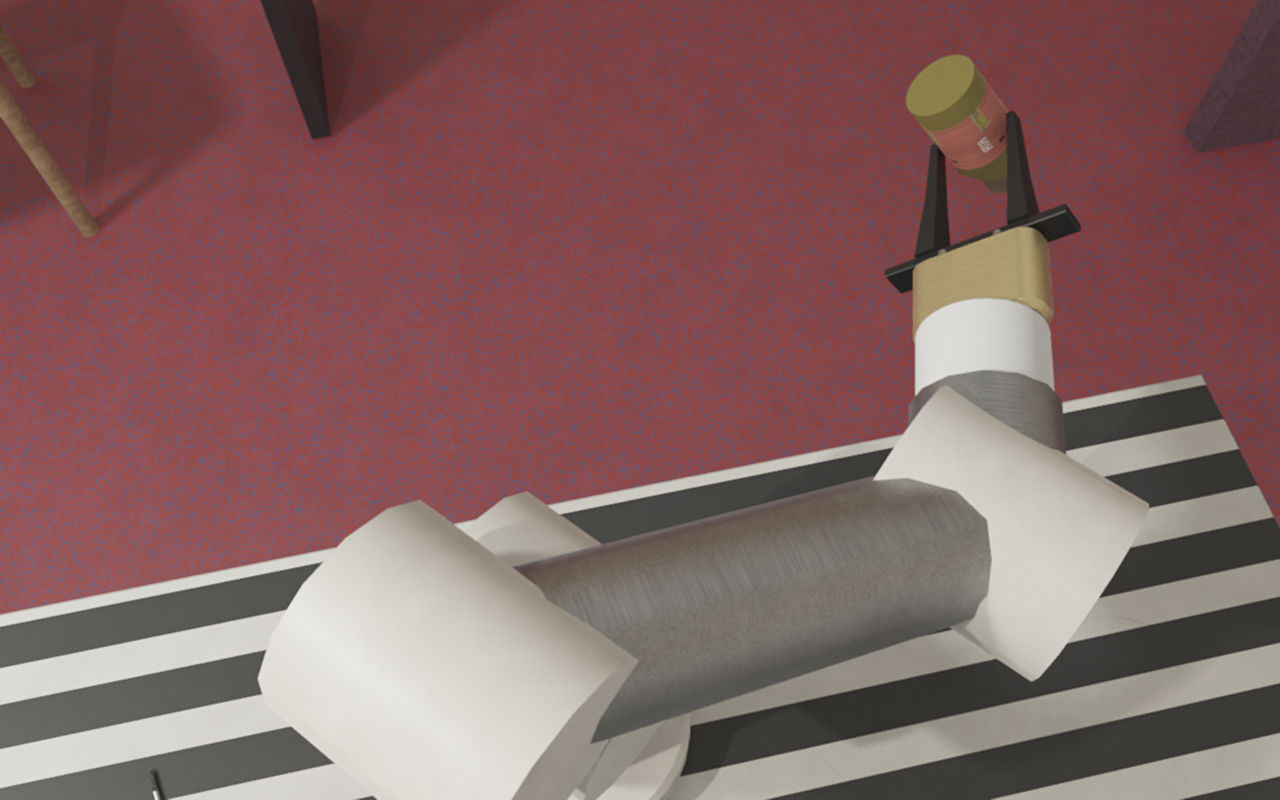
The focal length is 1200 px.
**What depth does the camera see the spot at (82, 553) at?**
1.71 metres

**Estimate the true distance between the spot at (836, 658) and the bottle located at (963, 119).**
0.35 metres

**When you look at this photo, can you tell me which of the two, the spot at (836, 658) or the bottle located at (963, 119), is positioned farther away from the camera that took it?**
the bottle located at (963, 119)

